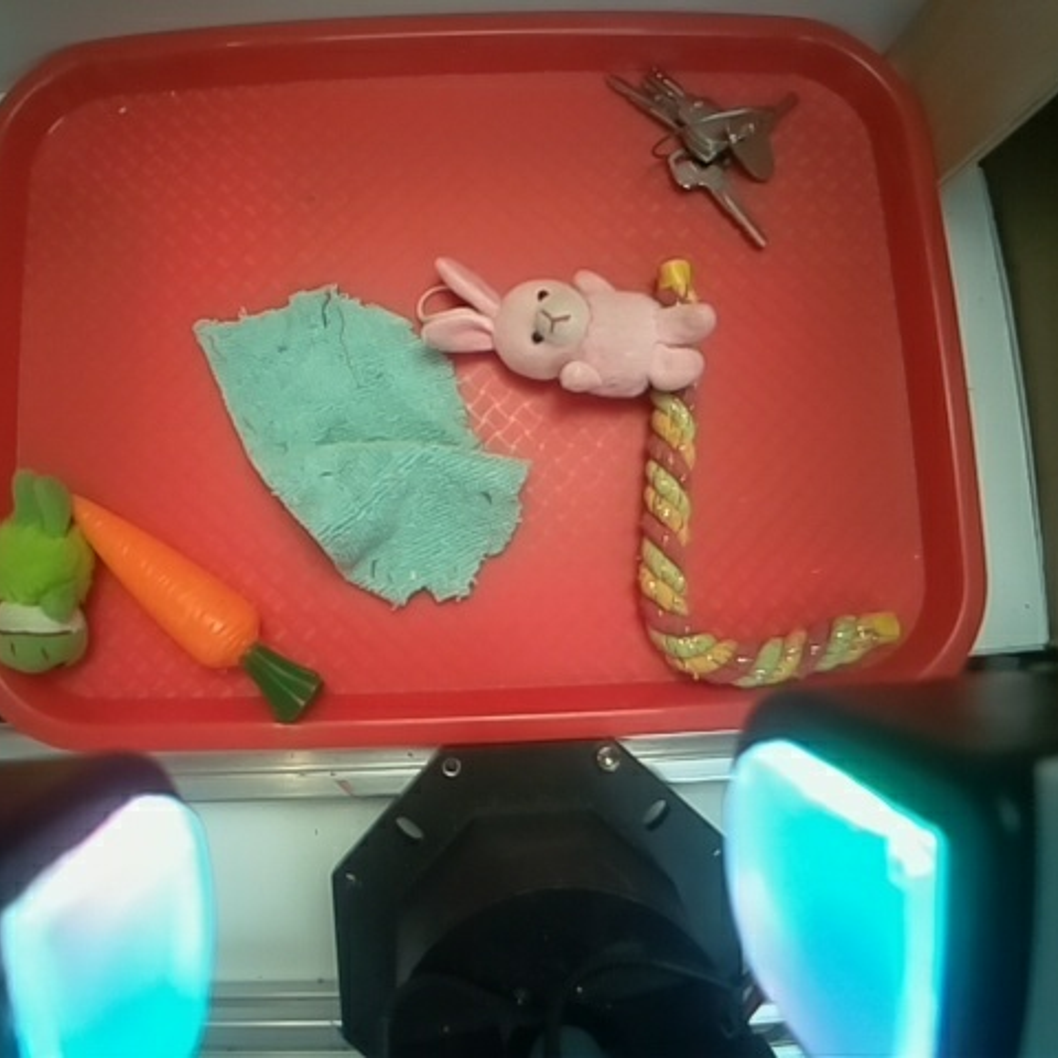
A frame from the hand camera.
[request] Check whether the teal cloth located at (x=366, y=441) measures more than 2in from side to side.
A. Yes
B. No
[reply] A.
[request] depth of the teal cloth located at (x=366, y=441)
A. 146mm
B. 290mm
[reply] B.
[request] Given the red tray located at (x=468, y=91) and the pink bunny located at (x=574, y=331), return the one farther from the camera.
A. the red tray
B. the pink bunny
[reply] A.
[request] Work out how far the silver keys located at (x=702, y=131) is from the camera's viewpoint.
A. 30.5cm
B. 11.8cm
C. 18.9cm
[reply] A.
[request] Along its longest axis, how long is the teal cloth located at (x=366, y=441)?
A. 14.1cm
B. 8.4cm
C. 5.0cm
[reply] A.
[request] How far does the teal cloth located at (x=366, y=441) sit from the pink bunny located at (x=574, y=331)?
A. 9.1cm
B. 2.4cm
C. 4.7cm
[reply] A.
